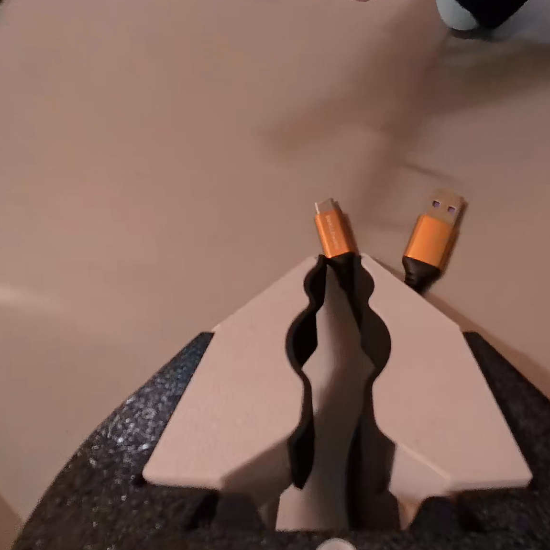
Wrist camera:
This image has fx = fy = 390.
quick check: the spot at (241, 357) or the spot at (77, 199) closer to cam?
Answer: spot at (241, 357)
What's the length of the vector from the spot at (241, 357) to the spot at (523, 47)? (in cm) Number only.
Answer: 16.7
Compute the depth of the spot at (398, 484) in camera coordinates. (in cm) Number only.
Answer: 6.6
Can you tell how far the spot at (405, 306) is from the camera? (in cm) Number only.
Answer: 10.1
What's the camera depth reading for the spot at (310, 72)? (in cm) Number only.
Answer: 19.3
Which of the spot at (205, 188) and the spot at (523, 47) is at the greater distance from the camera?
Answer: spot at (205, 188)
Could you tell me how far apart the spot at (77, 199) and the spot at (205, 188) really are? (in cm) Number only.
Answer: 8.2
